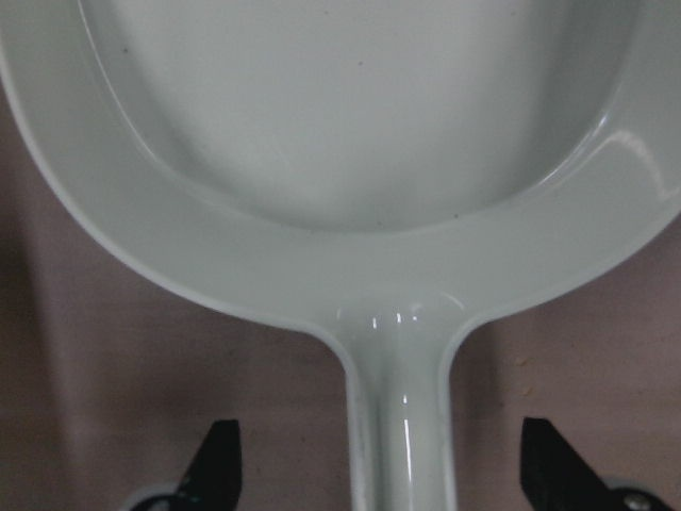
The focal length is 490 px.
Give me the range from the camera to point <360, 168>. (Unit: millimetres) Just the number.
191
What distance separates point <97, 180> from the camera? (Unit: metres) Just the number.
0.151
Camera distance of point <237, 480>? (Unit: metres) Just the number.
0.144
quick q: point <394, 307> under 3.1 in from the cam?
No.
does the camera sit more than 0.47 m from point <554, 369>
No.
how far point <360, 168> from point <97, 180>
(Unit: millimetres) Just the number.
92
